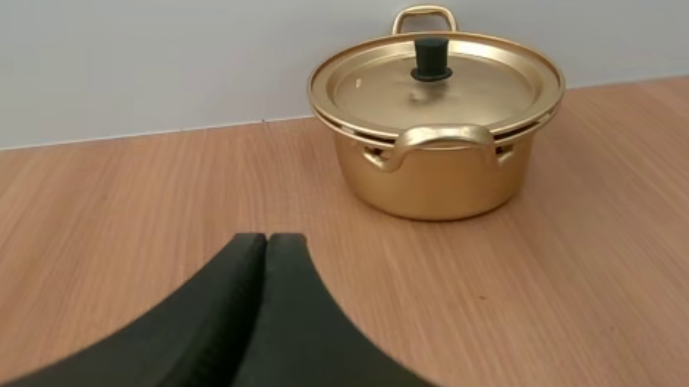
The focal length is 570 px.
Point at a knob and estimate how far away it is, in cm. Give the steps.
Location: (431, 56)
Edge pixels: (431, 37), (431, 81)
Apparent size = 81 − 37 = 44 px
Actual size ≈ 2.9 cm
Depth = focal length × actual size ÷ apparent size = 570 × 2.9 ÷ 44 = 37.6 cm
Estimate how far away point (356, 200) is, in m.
0.40
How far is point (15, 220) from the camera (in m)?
0.41
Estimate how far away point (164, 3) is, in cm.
45.5
